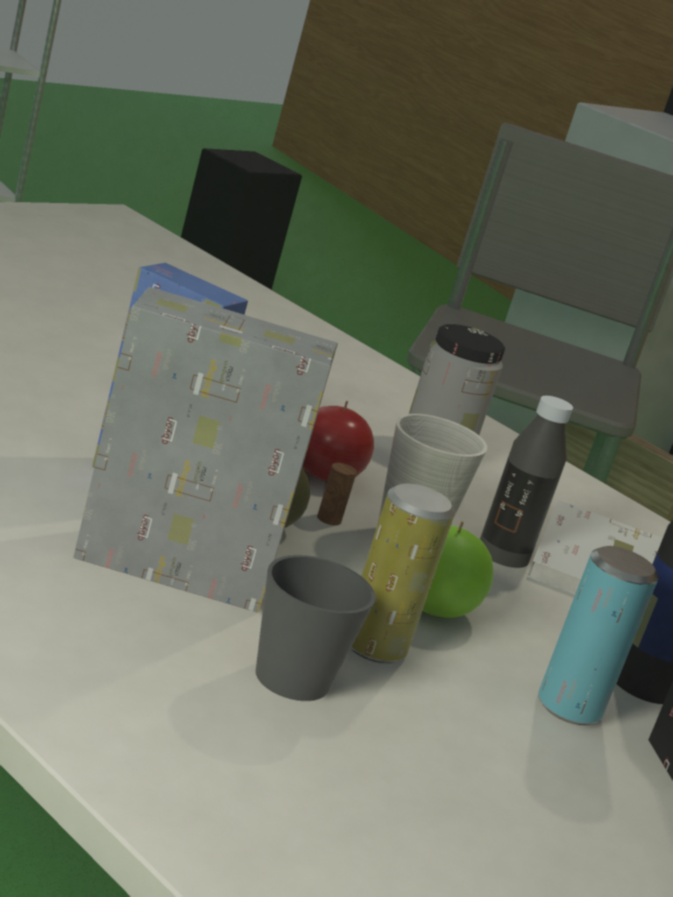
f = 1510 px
In camera coordinates, the can at x=597, y=634 has a depth of 113 cm.
In the comparison between the point at x=521, y=78 and the bottle at x=527, y=485, the closer to the camera is the bottle at x=527, y=485.
The photo places the cup at x=308, y=632 at a depth of 106 cm.
The camera's distance to the jar at x=459, y=376 is greater than its distance to the point at x=331, y=629 by 47 cm.
Comparing the point at x=152, y=638 with the point at x=495, y=463, the nearer to the camera is the point at x=152, y=638.
